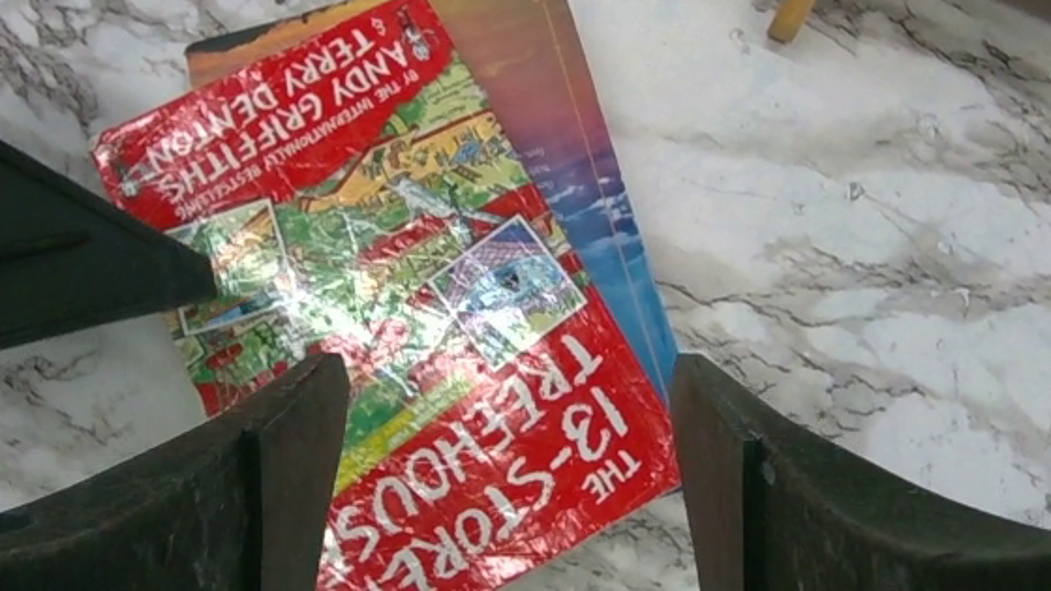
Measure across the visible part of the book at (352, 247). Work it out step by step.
True span ≈ 19.5 cm
Opposite edges: (263, 59), (509, 580)
Apparent span = √((509 - 263)² + (580 - 59)²) = 576 px
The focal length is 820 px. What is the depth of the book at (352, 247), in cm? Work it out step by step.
Depth = focal length × true span / apparent span = 820 × 19.5 / 576 = 27.8 cm
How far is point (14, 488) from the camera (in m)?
0.29
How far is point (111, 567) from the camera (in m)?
0.07
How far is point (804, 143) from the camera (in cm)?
33.3
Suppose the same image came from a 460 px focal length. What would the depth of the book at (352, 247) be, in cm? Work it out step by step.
Depth = focal length × true span / apparent span = 460 × 19.5 / 576 = 15.6 cm
